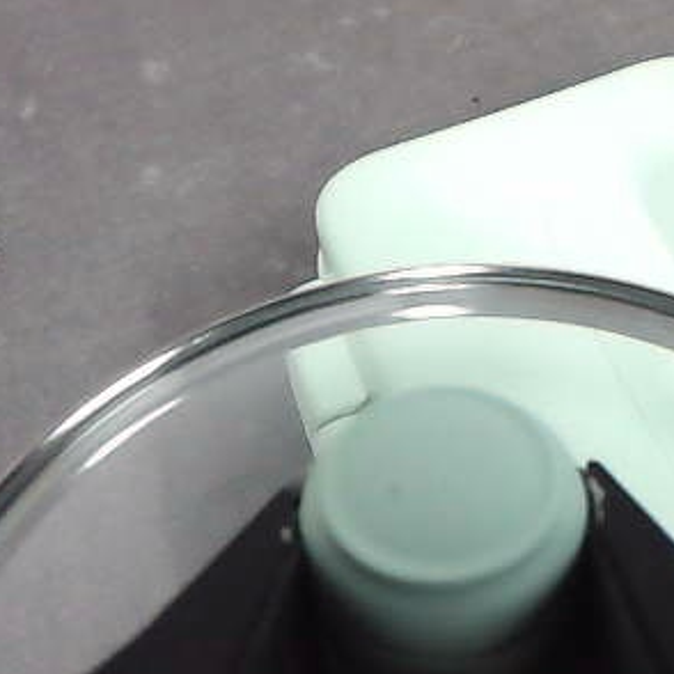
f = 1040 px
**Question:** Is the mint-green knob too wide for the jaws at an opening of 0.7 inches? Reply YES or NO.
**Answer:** YES

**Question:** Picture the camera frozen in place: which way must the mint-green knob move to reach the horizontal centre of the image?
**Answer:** left

